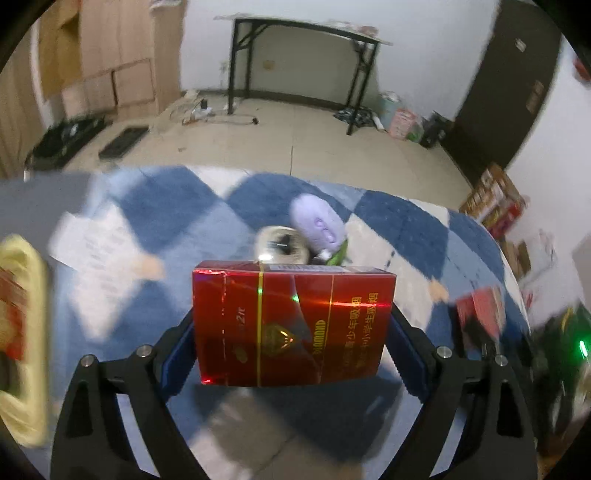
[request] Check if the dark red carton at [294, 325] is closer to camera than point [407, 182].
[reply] Yes.
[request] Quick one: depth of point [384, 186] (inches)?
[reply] Point [384, 186] sits about 41.6 inches away.
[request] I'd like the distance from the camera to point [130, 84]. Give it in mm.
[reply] Maybe 945 millimeters.
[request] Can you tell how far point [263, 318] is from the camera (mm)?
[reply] 84 millimeters or so.
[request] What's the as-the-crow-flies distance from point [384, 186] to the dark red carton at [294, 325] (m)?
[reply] My estimate is 1.123 meters.
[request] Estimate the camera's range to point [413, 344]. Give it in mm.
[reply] 73 millimeters, roughly.
